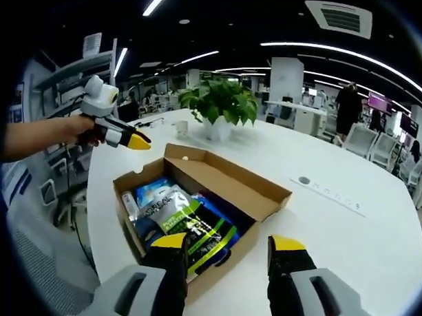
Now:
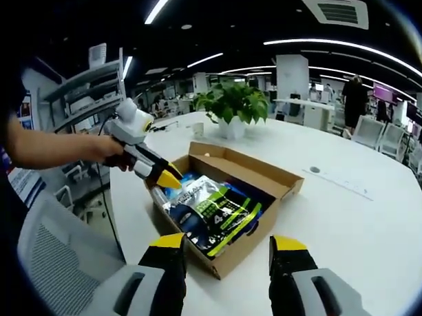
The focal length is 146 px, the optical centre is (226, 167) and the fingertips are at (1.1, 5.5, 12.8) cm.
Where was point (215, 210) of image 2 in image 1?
[183, 229]
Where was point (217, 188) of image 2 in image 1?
[188, 202]
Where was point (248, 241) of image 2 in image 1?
[217, 270]
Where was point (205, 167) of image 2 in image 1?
[180, 174]
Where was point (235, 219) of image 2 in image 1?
[205, 243]
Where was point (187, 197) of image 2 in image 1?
[155, 210]
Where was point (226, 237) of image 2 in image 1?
[192, 266]
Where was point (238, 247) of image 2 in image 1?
[205, 277]
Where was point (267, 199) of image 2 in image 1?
[245, 220]
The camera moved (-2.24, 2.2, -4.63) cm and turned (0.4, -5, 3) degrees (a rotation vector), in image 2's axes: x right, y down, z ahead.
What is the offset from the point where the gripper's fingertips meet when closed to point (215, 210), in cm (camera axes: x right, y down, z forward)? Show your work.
In image 1: (183, 229)
Lens distortion: too large to triangulate
Depth ≈ 24.1 cm
Right of the camera ≈ -2.0 cm
Down from the camera ≈ 7.4 cm
From the fingertips = (right, down, depth) - fingertips = (-2.0, 7.4, 24.1) - (1.1, 5.5, 12.8) = (-3.1, 1.9, 11.3) cm
Is that point where the fingertips would close? no
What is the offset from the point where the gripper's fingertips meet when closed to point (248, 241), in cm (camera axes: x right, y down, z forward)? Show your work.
In image 1: (217, 270)
Lens distortion: too large to triangulate
Depth ≈ 19.9 cm
Right of the camera ≈ 3.2 cm
Down from the camera ≈ 11.1 cm
From the fingertips = (right, down, depth) - fingertips = (3.2, 11.1, 19.9) - (1.1, 5.5, 12.8) = (2.1, 5.6, 7.1) cm
Is that point where the fingertips would close? no
